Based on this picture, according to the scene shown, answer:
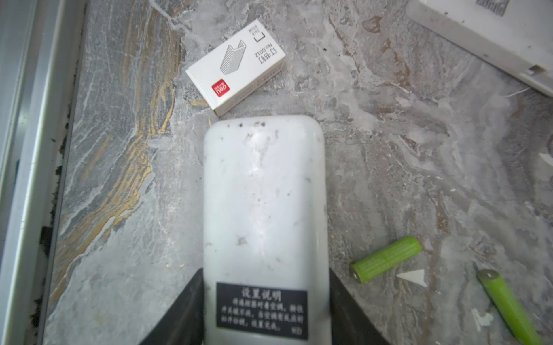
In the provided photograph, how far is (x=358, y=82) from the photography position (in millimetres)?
140

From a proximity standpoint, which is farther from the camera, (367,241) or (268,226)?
(367,241)

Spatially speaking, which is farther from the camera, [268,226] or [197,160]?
[197,160]

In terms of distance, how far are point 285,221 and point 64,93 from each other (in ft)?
0.558

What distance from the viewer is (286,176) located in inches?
2.98

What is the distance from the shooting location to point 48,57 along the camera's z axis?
132 mm

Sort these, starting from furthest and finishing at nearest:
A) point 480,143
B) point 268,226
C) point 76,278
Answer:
point 480,143 → point 76,278 → point 268,226

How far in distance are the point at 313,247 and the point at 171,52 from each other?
148 mm

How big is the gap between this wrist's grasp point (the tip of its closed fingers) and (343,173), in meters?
0.081

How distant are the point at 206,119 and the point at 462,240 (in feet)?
0.612

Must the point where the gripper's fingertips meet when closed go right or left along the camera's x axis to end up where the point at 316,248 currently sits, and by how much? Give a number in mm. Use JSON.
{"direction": "right", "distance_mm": 22}

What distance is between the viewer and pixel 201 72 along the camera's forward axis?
0.118 metres

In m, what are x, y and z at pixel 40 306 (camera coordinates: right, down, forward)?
(-0.132, 0.077, 0.115)

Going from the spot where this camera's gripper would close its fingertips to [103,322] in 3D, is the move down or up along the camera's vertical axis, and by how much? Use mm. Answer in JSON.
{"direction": "down", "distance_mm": 33}

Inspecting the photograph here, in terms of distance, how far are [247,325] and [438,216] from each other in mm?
138

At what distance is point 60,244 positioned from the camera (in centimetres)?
11.6

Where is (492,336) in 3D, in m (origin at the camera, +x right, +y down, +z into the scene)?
(0.144, 0.098, 0.121)

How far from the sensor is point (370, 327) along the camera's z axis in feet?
0.198

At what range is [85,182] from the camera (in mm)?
121

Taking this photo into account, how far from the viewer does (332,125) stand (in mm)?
134

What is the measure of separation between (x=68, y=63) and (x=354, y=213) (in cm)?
21.8

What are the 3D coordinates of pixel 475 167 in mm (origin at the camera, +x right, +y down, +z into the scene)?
(149, -1, 135)

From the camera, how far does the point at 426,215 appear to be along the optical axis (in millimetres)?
129

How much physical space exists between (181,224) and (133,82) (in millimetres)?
96

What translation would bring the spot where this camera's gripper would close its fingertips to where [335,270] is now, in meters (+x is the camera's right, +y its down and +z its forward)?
(0.047, 0.010, 0.027)

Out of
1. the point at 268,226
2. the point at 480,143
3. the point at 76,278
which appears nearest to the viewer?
the point at 268,226

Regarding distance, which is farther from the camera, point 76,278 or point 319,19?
point 319,19
